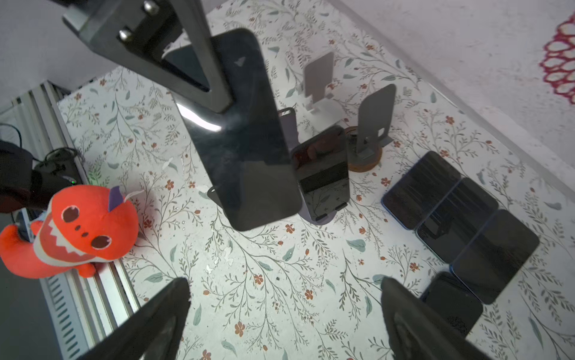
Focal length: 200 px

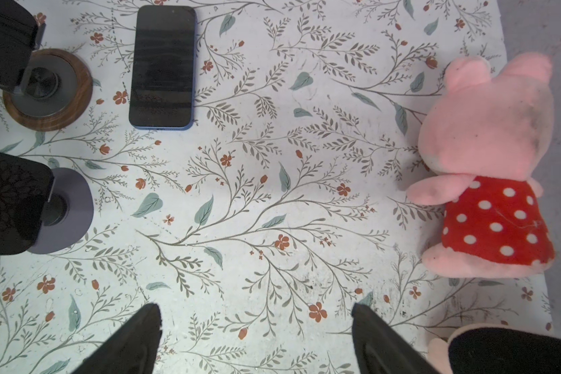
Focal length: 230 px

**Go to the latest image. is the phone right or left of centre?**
left

